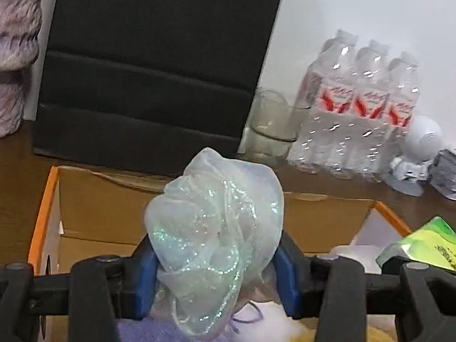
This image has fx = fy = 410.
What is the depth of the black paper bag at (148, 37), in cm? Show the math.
Real size ~ 25.3 cm
Opposite edges: (53, 13), (262, 67)
Apparent size = sqrt((262 - 53)**2 + (67 - 13)**2) = 216 px
Depth = focal length * real size / apparent size = 410 * 25.3 / 216 = 48.0 cm
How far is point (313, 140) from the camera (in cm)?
63.3
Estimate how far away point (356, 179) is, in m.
0.675
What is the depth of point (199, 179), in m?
0.136
